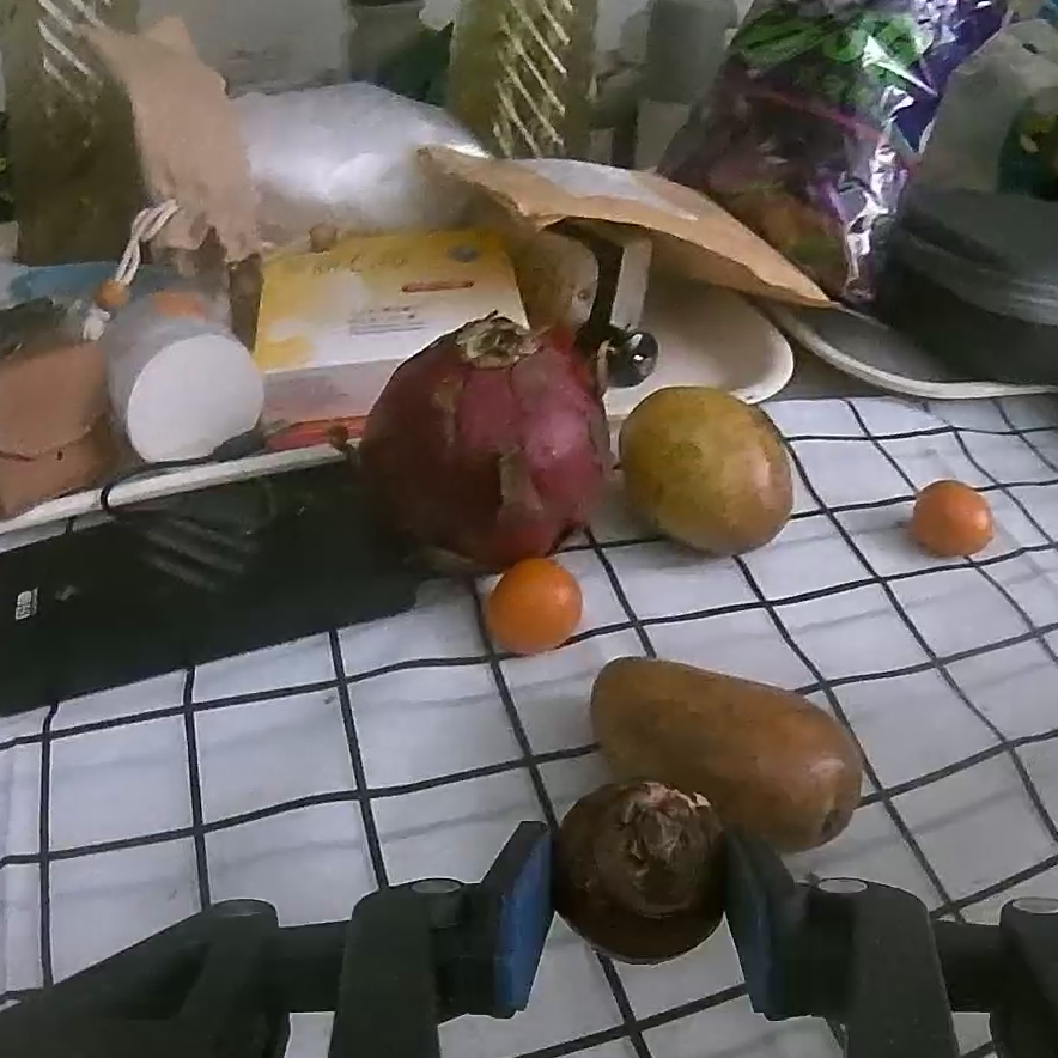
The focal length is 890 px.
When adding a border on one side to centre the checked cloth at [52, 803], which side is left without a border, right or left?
Right

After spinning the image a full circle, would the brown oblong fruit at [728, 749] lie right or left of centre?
Right

